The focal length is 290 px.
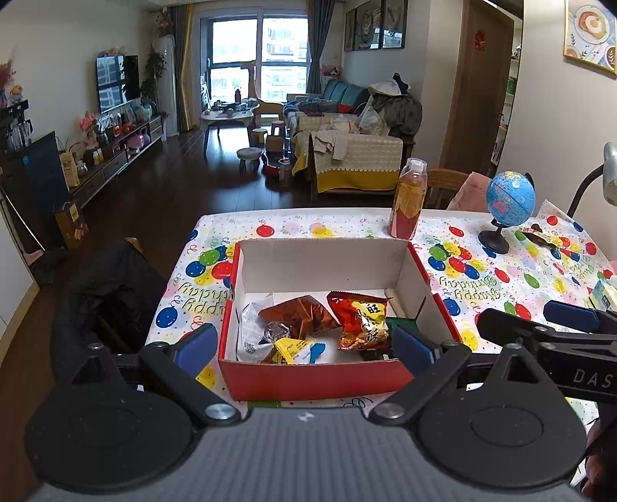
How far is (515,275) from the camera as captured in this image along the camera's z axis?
56.6 centimetres

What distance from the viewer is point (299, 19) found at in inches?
141.27

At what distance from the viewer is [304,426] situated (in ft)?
0.181

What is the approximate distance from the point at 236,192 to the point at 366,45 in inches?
95.24

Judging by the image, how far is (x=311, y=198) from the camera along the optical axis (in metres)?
2.323

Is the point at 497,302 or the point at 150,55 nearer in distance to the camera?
the point at 497,302

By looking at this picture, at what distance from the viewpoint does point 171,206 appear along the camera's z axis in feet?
7.408

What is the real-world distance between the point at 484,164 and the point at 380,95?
131.8 cm

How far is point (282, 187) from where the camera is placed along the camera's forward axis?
257.4cm

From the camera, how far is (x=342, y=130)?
2205 millimetres

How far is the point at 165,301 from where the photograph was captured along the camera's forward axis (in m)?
0.465

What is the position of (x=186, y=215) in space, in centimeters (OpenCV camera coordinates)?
(-94.5, -33.0, 214.4)

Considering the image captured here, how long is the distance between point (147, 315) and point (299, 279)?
0.361 m

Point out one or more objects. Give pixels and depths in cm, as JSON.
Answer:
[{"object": "red box", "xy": [316, 377], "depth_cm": 29.6}]

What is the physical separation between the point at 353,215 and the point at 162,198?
220.5 cm

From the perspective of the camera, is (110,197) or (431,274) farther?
(110,197)

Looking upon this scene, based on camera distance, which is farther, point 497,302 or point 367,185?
point 367,185

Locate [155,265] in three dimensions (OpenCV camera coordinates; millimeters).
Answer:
(-945, 52, 1649)
